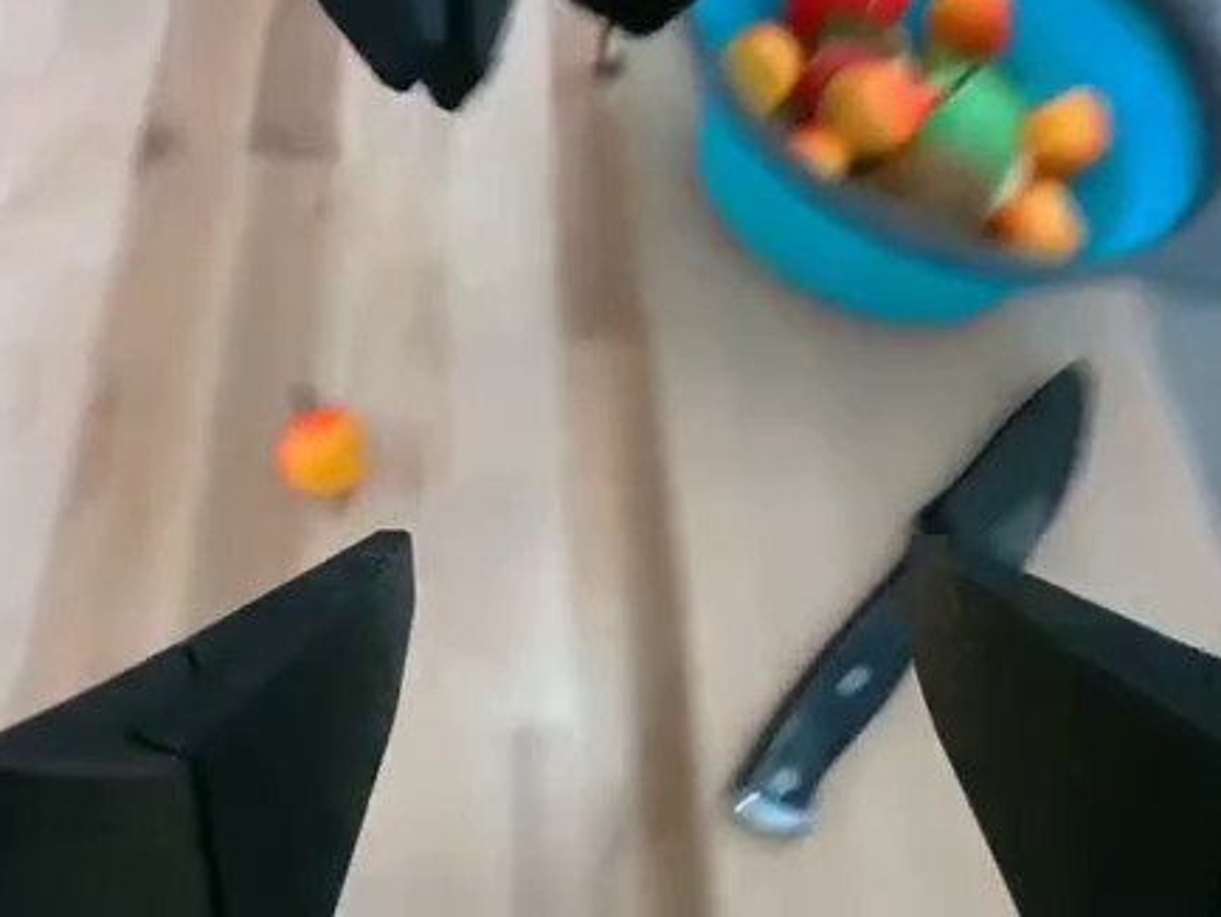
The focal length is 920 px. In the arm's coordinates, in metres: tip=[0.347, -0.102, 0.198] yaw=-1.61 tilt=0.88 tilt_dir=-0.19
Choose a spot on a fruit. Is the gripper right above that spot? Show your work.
Fruit: at (763, 54)
Going straight down, the gripper lands at: (491, 794)
Gap right in the picture ≈ 0.074 m
Gap up in the picture ≈ 0.229 m
Picture right, in the arm's axes = (cos(yaw), sin(yaw)) = (cos(-1.61), sin(-1.61)) = (-0.039, -0.999)
Picture up, in the arm's axes = (-sin(yaw), cos(yaw)) = (0.999, -0.039)
Move = gap right * picture right + gap up * picture up = 0.074 * (-0.039, -0.999) + 0.229 * (0.999, -0.039) = (0.226, -0.083) m
Goal = tip + move = (0.347, -0.102) + (0.226, -0.083) = (0.573, -0.185) m
Length of the move = sqrt(0.226^2 + (-0.083)^2) = 0.241 m
Lined up (within 0.02 m)? 0.241 >= 0.02, so no
